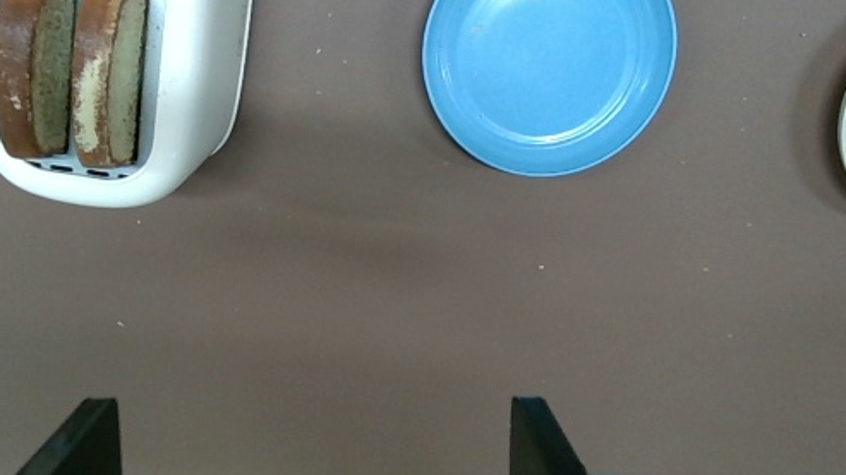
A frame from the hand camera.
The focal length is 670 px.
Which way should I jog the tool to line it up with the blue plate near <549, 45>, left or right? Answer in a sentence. Relative to the gripper, the blue plate is on the right.
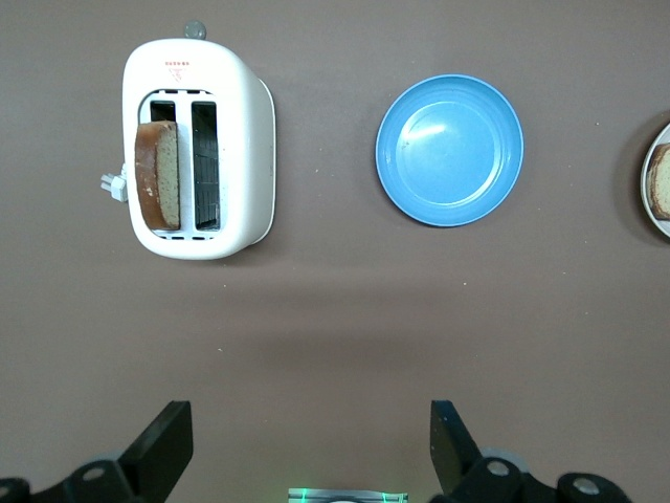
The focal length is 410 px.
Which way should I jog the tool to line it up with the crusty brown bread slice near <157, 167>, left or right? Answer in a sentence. Relative to the gripper, the crusty brown bread slice near <157, 167> is on the left.
